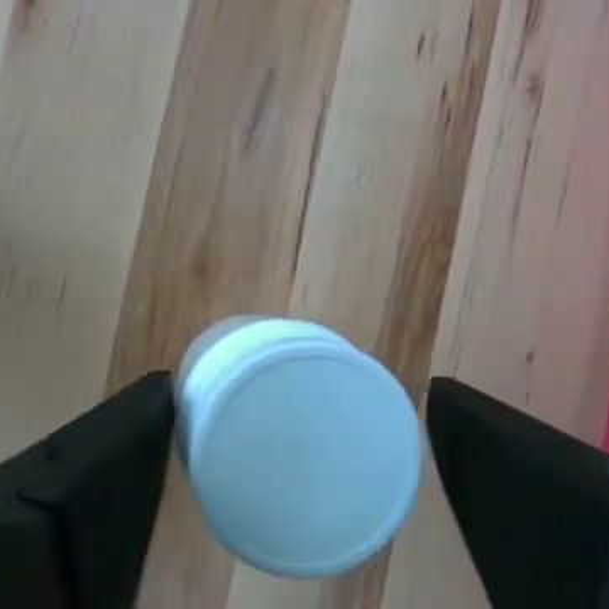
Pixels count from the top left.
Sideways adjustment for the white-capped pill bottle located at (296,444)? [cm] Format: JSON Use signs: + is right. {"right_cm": -0.5}
